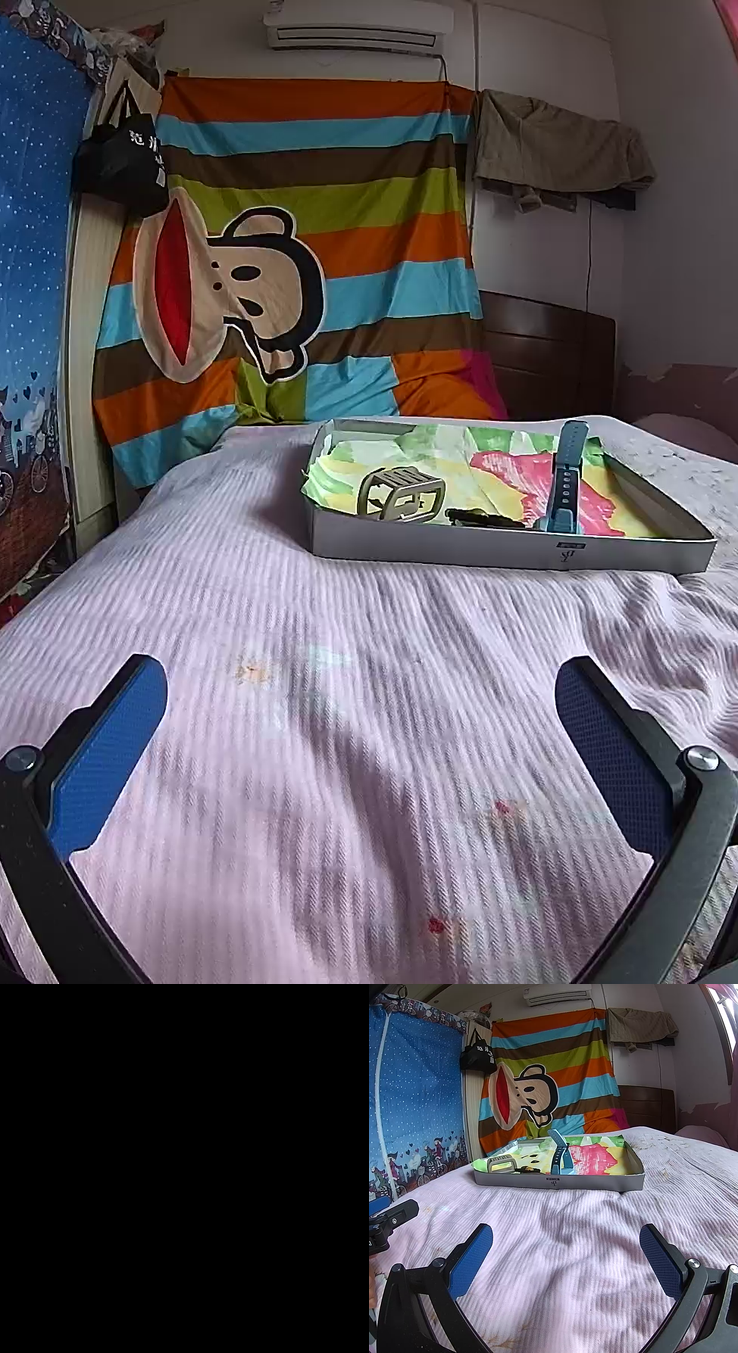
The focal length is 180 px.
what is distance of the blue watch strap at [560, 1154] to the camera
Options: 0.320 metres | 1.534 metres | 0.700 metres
0.320 metres
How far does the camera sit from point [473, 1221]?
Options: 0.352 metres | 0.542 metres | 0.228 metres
0.228 metres
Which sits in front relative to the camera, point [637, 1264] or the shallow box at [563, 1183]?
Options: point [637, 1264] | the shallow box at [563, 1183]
point [637, 1264]
